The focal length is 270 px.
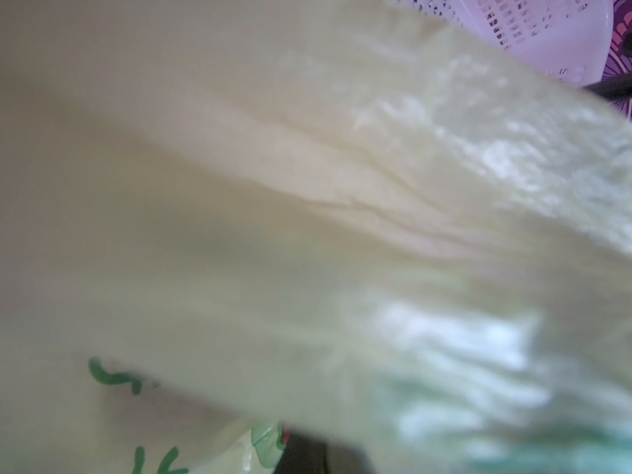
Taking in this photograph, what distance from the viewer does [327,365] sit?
175mm

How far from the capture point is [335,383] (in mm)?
173

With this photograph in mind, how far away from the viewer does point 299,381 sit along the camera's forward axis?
0.166m

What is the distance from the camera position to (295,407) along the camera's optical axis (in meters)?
0.158

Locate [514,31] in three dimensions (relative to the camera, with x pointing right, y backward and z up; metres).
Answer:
(0.247, -0.317, 0.240)

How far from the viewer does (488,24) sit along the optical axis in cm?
31.1

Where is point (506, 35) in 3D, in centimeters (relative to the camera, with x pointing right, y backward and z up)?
(24.1, -32.1, 23.8)

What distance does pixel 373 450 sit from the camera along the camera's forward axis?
170 mm

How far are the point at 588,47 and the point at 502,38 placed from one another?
0.089 metres

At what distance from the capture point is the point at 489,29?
314 millimetres

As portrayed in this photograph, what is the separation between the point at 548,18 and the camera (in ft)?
0.967

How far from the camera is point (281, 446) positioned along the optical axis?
15.3 cm

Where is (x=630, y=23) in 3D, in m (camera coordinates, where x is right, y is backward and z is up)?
(0.594, -0.472, 0.376)
